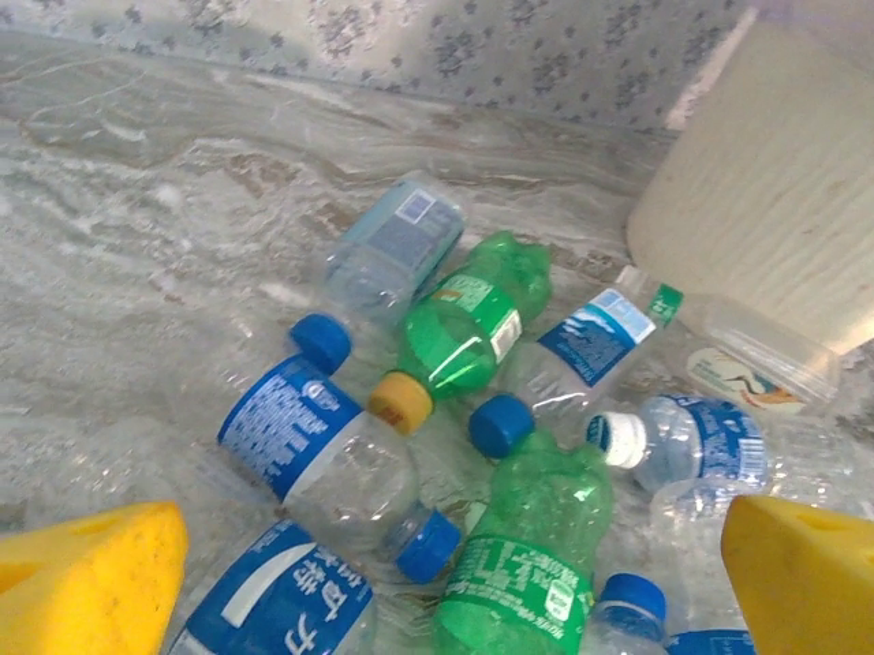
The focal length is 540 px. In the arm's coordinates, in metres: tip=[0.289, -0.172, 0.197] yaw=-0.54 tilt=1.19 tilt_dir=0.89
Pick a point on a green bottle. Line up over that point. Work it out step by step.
Green bottle: pixel (459, 333)
Going straight down, the gripper lands at: (335, 652)
Offset right in the image ≈ 0.044 m
Offset up in the image ≈ 0.151 m
Image right, in the arm's axes = (cos(yaw), sin(yaw)) = (cos(-0.54), sin(-0.54)) = (0.858, -0.514)
Image up, in the arm's axes = (-sin(yaw), cos(yaw)) = (0.514, 0.858)
Move = offset right * image right + offset up * image up = 0.044 * (0.858, -0.514) + 0.151 * (0.514, 0.858) = (0.115, 0.107) m
New position = tip + move = (0.289, -0.172) + (0.115, 0.107) = (0.404, -0.065) m
Length of the move = sqrt(0.115^2 + 0.107^2) = 0.157 m
Already lined up (within 0.02 m)? 0.157 >= 0.02, so no
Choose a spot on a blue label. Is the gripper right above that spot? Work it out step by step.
Blue label: pixel (295, 410)
Going straight down, the gripper lands at: (335, 652)
Offset right in the image ≈ -0.029 m
Offset up in the image ≈ 0.090 m
Image right, in the arm's axes = (cos(yaw), sin(yaw)) = (cos(-0.54), sin(-0.54)) = (0.858, -0.514)
Image up, in the arm's axes = (-sin(yaw), cos(yaw)) = (0.514, 0.858)
Move = offset right * image right + offset up * image up = -0.029 * (0.858, -0.514) + 0.090 * (0.514, 0.858) = (0.021, 0.092) m
New position = tip + move = (0.289, -0.172) + (0.021, 0.092) = (0.310, -0.080) m
Length of the move = sqrt(0.021^2 + 0.092^2) = 0.094 m
Lined up (within 0.02 m)? 0.094 >= 0.02, so no
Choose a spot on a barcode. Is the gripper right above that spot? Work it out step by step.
Barcode: pixel (417, 205)
Going straight down, the gripper lands at: (335, 652)
Offset right in the image ≈ 0.016 m
Offset up in the image ≈ 0.246 m
Image right, in the arm's axes = (cos(yaw), sin(yaw)) = (cos(-0.54), sin(-0.54)) = (0.858, -0.514)
Image up, in the arm's axes = (-sin(yaw), cos(yaw)) = (0.514, 0.858)
Move = offset right * image right + offset up * image up = 0.016 * (0.858, -0.514) + 0.246 * (0.514, 0.858) = (0.140, 0.203) m
New position = tip + move = (0.289, -0.172) + (0.140, 0.203) = (0.429, 0.031) m
Length of the move = sqrt(0.140^2 + 0.203^2) = 0.247 m
Lined up (within 0.02 m)? 0.247 >= 0.02, so no
